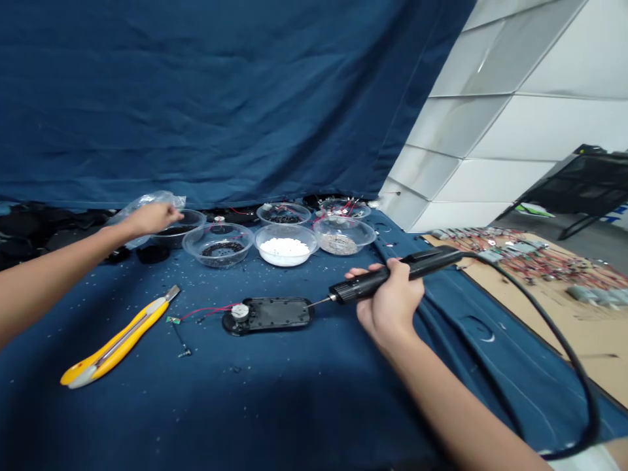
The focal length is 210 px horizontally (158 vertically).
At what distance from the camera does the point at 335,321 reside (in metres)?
0.337

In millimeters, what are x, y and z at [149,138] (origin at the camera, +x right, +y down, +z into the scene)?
(-360, -284, 398)

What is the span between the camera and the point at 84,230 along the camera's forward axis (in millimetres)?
354

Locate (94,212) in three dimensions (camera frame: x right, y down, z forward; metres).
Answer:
(-0.582, -0.081, 0.459)

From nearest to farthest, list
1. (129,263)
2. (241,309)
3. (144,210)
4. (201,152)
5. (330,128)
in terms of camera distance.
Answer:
(241,309) < (144,210) < (129,263) < (201,152) < (330,128)

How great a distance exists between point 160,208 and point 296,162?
13.76 inches

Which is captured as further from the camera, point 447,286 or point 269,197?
point 269,197

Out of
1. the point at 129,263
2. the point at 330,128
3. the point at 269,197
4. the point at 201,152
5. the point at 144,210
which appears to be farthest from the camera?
the point at 269,197

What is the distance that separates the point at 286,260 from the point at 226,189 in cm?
29.5

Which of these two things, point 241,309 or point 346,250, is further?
point 346,250

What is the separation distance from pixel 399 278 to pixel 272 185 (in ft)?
1.425

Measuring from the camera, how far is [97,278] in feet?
1.047

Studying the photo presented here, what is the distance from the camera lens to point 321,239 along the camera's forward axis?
0.521 metres

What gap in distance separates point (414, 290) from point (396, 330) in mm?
68

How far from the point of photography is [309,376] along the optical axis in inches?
10.43

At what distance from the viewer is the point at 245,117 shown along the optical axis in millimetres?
415

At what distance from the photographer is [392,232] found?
615 millimetres

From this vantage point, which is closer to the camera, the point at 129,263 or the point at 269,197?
the point at 129,263

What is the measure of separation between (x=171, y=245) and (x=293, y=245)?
27.8 cm

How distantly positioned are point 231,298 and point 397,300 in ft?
0.839

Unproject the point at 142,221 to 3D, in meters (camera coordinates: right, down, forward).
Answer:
(-0.287, -0.031, 0.303)

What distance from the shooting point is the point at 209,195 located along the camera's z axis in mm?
508

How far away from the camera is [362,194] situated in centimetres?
66.4
